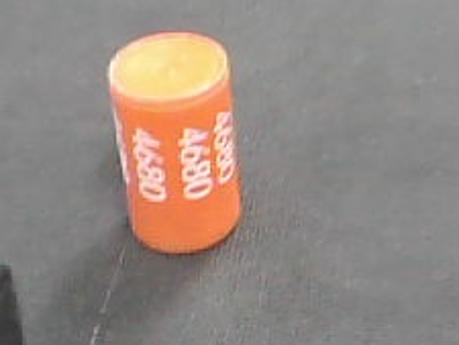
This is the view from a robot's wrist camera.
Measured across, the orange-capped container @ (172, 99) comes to 4.4 centimeters.
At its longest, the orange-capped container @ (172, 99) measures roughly 9.0 centimeters.
